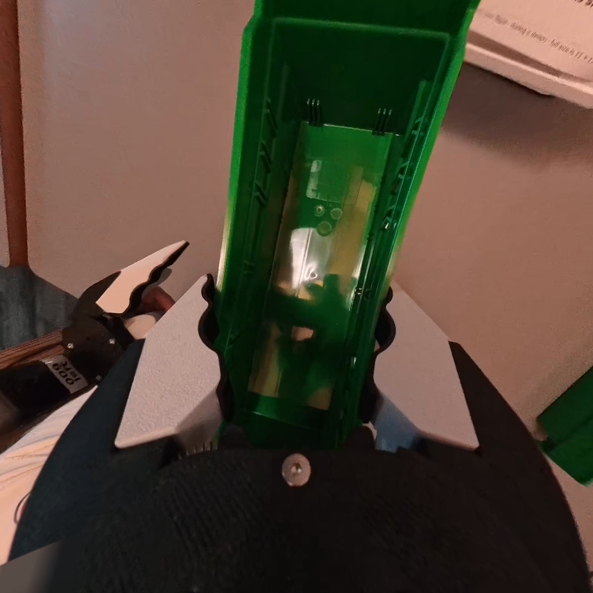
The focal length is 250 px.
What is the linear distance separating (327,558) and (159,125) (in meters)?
0.51

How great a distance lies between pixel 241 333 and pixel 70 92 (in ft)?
1.78

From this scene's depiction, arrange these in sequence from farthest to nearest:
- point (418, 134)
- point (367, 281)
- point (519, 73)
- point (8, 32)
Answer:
point (8, 32)
point (519, 73)
point (367, 281)
point (418, 134)

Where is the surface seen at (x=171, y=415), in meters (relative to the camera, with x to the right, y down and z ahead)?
(-0.032, 0.030, 0.063)

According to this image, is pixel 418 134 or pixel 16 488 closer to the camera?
pixel 418 134

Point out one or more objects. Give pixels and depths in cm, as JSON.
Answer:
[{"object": "long green bin", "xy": [337, 208], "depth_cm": 19.8}, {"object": "white sheet", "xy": [539, 54], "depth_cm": 17.8}]

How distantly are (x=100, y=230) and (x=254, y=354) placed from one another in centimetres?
46.2

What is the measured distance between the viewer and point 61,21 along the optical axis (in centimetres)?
37.4

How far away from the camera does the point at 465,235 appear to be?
320 mm

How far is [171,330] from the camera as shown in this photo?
9.0 cm

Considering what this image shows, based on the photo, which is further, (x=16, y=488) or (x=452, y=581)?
(x=16, y=488)

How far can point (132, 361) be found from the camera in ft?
0.25

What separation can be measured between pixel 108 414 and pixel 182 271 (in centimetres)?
42.9

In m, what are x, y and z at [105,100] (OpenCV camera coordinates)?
(-0.303, -0.310, 0.394)

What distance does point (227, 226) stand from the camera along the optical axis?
0.12 m

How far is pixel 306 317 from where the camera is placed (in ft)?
0.69

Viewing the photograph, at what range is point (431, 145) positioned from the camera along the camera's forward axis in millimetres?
111

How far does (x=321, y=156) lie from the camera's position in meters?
0.20
